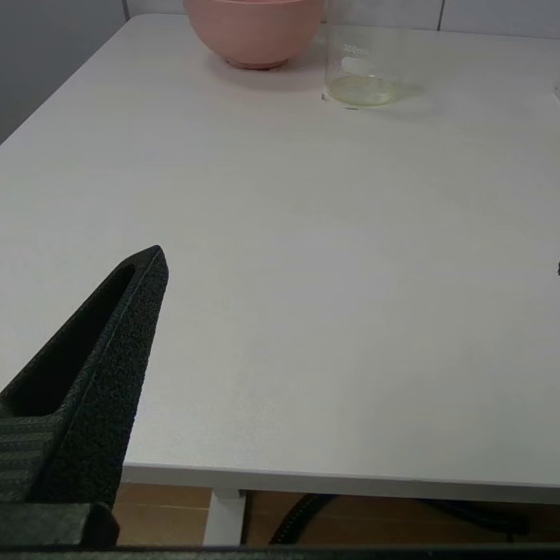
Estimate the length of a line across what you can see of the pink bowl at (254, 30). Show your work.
Physical size ≈ 11.9 cm
Opposite edges: (197, 35), (316, 35)
Apparent size = 316 - 197 = 119 px
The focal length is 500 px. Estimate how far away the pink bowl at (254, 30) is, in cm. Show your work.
Distance from the camera = focal length · physical size / apparent size = 500 · 11.9 / 119 = 50.0 cm
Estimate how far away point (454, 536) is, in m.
0.883
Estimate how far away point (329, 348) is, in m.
0.266
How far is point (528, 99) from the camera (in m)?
0.494
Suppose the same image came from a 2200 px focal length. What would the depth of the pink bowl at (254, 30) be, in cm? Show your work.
Distance from the camera = focal length · physical size / apparent size = 2200 · 11.9 / 119 = 220.0 cm
